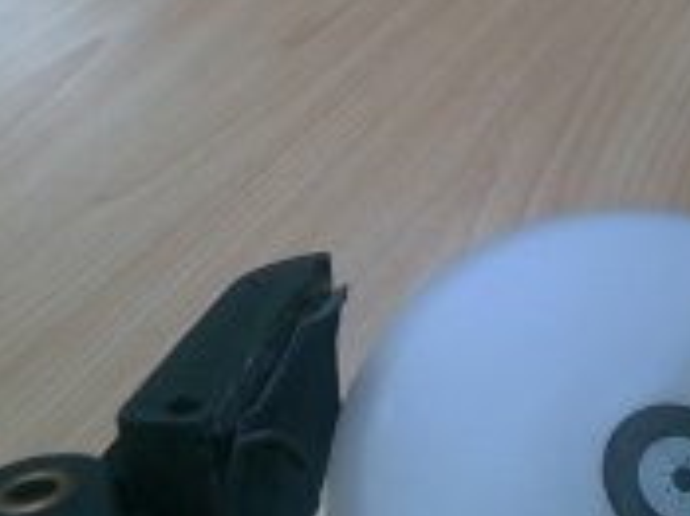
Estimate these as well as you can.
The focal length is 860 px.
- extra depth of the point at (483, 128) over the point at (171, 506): 22 cm.
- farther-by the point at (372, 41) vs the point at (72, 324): 7 cm.
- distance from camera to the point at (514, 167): 28 cm.
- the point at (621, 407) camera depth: 10 cm.
